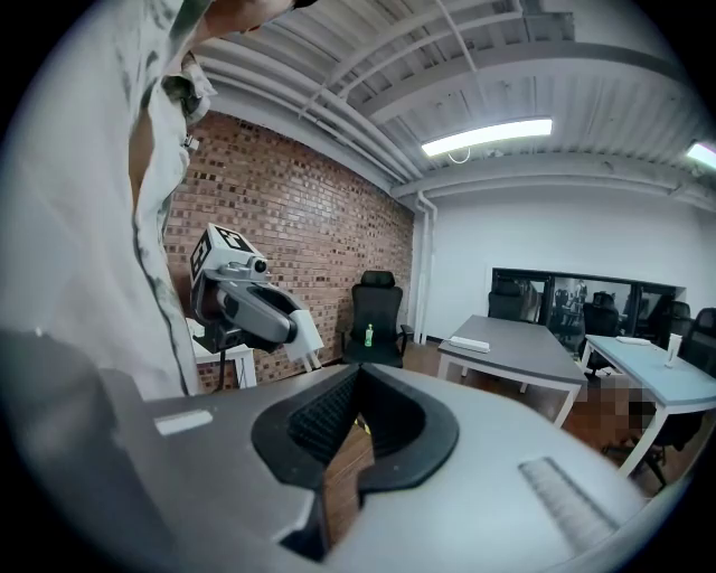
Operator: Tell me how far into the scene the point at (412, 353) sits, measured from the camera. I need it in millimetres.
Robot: 2201
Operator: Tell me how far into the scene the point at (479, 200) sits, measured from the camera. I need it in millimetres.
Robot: 2053
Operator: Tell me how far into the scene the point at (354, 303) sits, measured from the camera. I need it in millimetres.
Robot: 1612
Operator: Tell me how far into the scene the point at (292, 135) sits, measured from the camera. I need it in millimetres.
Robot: 1186
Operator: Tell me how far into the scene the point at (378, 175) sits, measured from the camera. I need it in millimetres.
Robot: 2065
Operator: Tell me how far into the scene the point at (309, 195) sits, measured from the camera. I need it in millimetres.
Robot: 1405
